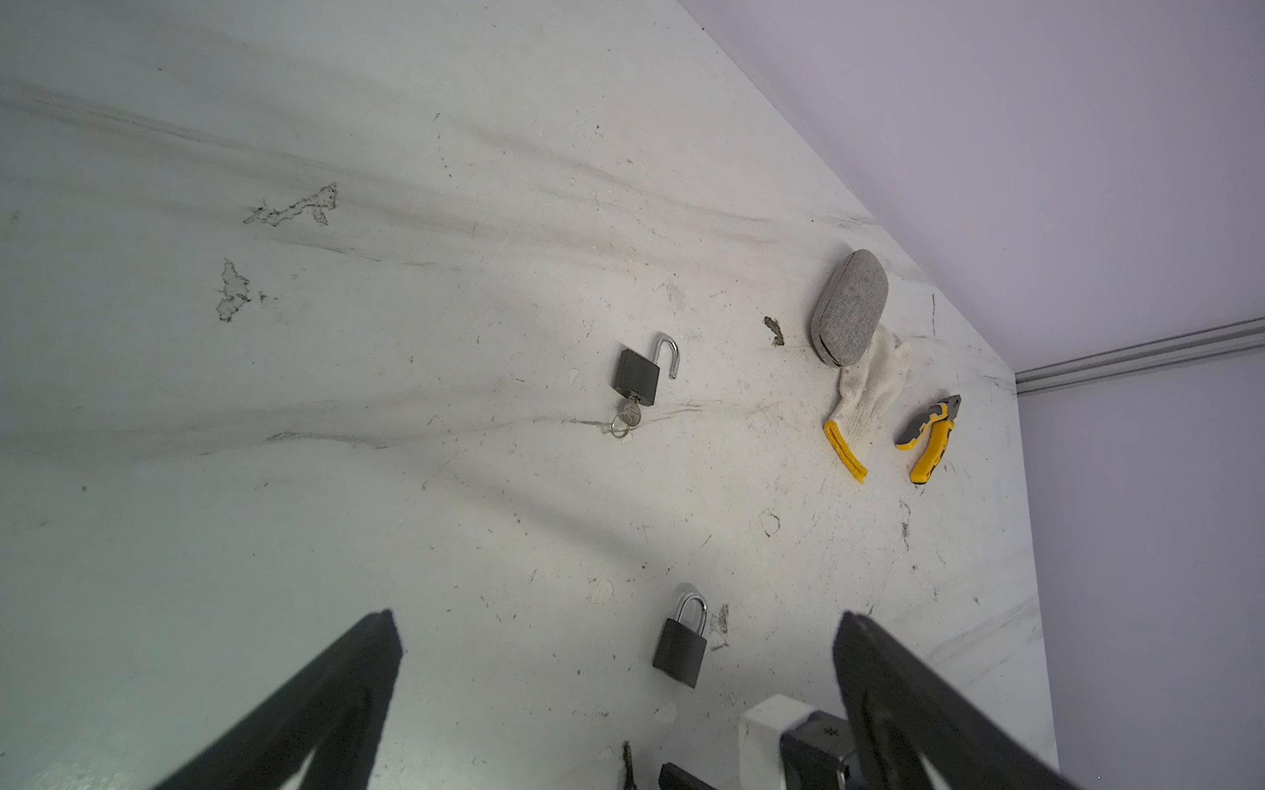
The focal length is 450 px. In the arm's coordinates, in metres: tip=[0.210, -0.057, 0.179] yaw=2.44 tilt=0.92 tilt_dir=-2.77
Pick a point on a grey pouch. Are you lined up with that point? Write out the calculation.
Grey pouch: at (850, 305)
Where the gripper would land, going straight down: (441, 586)
Gap right in the image ≈ 0.356 m
Gap up in the image ≈ 0.228 m
Image right, in the arm's axes = (cos(yaw), sin(yaw)) = (cos(2.44), sin(2.44)) = (-0.764, 0.645)
Image up, in the arm's axes = (-sin(yaw), cos(yaw)) = (-0.645, -0.764)
Move = gap right · image right + gap up · image up = 0.356 · (-0.764, 0.645) + 0.228 · (-0.645, -0.764) = (-0.419, 0.055) m
Target = tip + move = (0.210, -0.057) + (-0.419, 0.055) = (-0.209, -0.002) m
Distance to move = √((-0.419)² + 0.055²) = 0.423 m
Lined up (within 0.02 m)? 0.423 ≥ 0.02, so no
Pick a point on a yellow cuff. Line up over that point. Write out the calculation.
Yellow cuff: at (850, 459)
Where the gripper would land, going straight down: (441, 586)
Gap right in the image ≈ 0.368 m
Gap up in the image ≈ 0.090 m
Image right, in the arm's axes = (cos(yaw), sin(yaw)) = (cos(2.44), sin(2.44)) = (-0.764, 0.645)
Image up, in the arm's axes = (-sin(yaw), cos(yaw)) = (-0.645, -0.764)
Move = gap right · image right + gap up · image up = 0.368 · (-0.764, 0.645) + 0.090 · (-0.645, -0.764) = (-0.339, 0.169) m
Target = tip + move = (0.210, -0.057) + (-0.339, 0.169) = (-0.129, 0.112) m
Distance to move = √((-0.339)² + 0.169²) = 0.379 m
Lined up already (within 0.02 m)? 0.379 ≥ 0.02, so no
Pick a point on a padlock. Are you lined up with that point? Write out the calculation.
Padlock: at (682, 646)
Where the gripper would land, going straight down: (441, 586)
Gap right in the image ≈ 0.148 m
Gap up in the image ≈ -0.040 m
Image right, in the arm's axes = (cos(yaw), sin(yaw)) = (cos(2.44), sin(2.44)) = (-0.764, 0.645)
Image up, in the arm's axes = (-sin(yaw), cos(yaw)) = (-0.645, -0.764)
Move = gap right · image right + gap up · image up = 0.148 · (-0.764, 0.645) + (-0.040) · (-0.645, -0.764) = (-0.087, 0.126) m
Target = tip + move = (0.210, -0.057) + (-0.087, 0.126) = (0.123, 0.069) m
Distance to move = √((-0.087)² + 0.126²) = 0.153 m
Lined up (within 0.02 m)? 0.153 ≥ 0.02, so no
